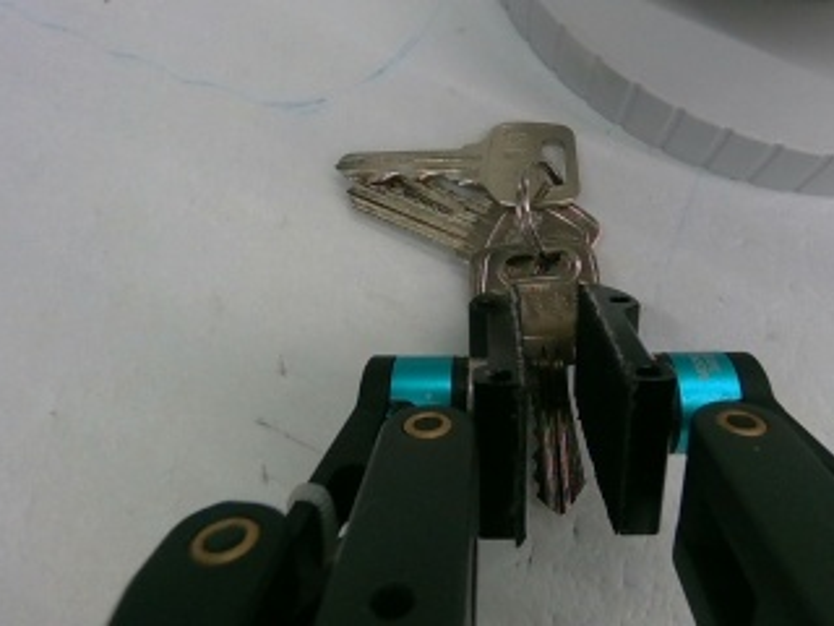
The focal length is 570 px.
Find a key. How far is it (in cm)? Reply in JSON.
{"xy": [488, 163], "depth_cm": 12.2}
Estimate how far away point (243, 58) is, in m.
0.133
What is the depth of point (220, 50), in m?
0.134
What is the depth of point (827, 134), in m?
0.113
